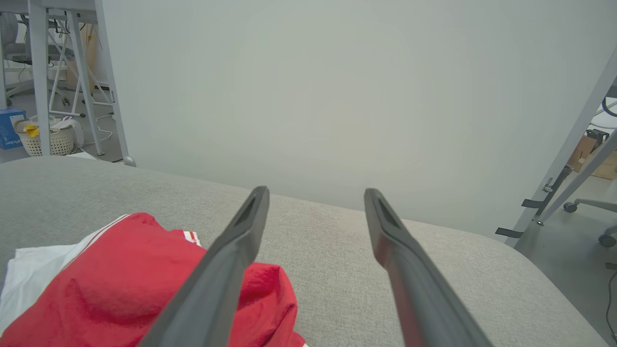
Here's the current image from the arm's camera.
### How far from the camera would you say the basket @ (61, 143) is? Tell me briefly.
108.5 centimetres from the camera.

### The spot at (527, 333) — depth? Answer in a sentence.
I'd estimate 25.8 centimetres.

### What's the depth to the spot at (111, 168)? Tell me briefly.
44.7 centimetres, roughly.

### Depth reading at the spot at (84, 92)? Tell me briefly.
Estimated at 107.2 centimetres.

